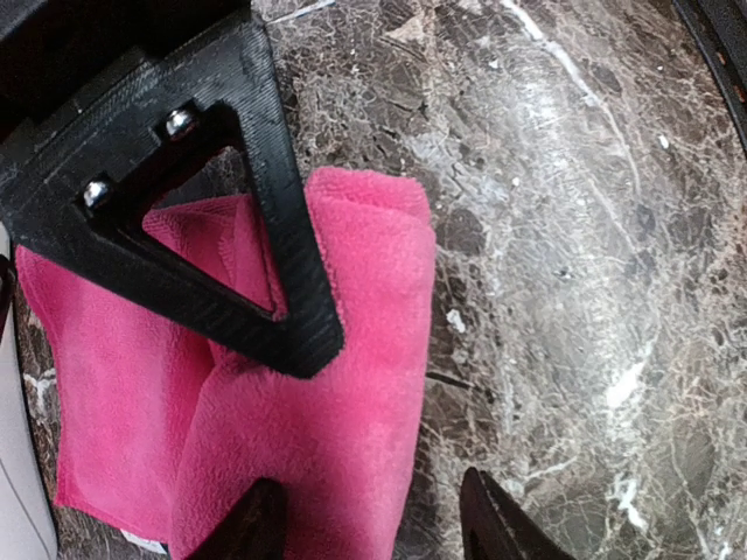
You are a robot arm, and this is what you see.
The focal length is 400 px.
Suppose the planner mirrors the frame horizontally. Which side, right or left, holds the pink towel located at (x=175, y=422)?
right

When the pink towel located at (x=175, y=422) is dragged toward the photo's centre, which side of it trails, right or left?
left

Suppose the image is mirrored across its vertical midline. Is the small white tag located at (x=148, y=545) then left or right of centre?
right

